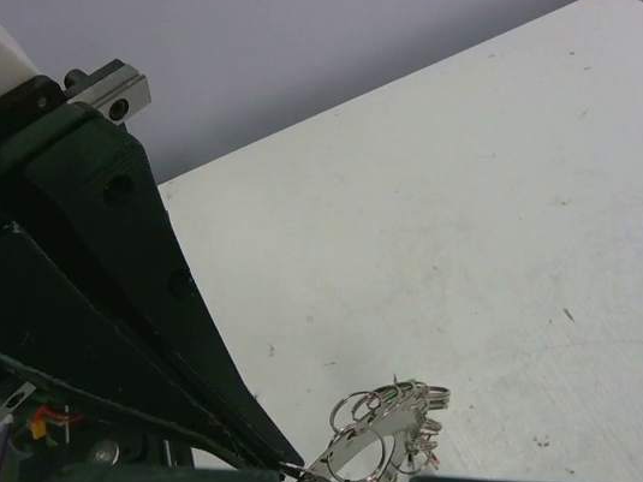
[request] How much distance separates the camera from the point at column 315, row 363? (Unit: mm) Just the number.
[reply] 406
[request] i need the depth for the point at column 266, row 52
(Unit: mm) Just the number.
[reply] 625
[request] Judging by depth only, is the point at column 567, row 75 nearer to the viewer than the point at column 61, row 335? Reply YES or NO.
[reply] NO
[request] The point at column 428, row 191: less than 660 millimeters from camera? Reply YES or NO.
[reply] YES
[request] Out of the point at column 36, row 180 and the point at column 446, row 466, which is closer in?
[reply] point at column 36, row 180
